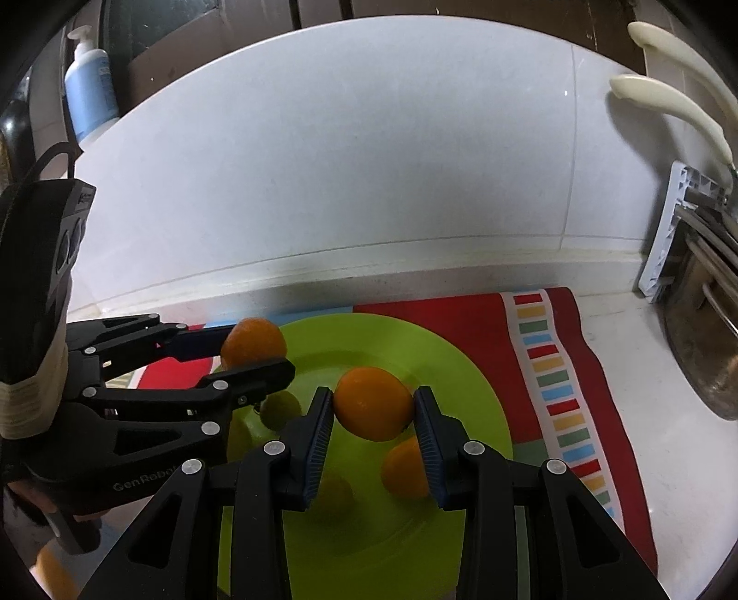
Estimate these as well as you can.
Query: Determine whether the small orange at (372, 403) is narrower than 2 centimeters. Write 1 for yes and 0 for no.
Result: 0
